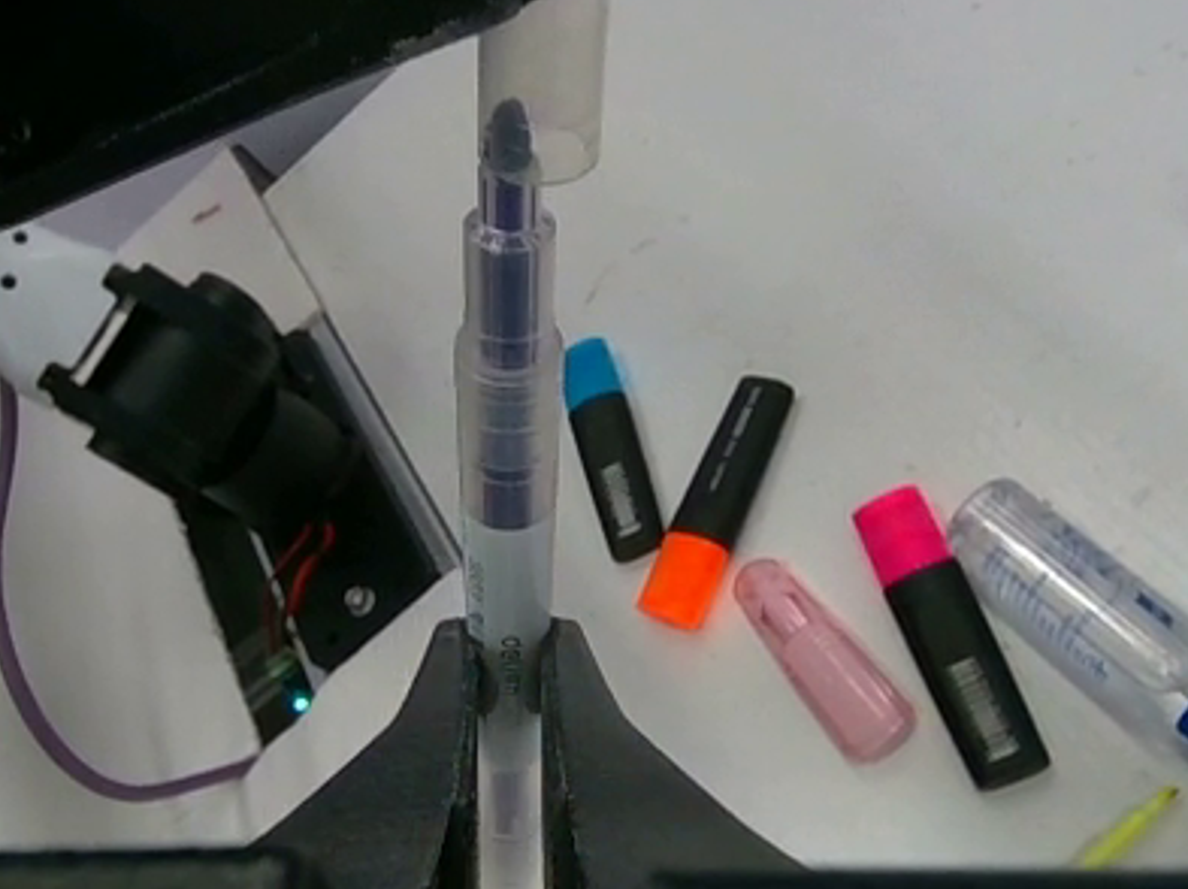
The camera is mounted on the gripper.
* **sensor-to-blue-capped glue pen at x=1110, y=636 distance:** 34.7 centimeters
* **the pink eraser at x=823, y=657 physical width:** 2.7 centimeters
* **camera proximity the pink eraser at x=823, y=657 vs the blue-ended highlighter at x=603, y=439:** the pink eraser
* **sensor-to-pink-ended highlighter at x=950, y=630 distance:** 38.4 centimeters
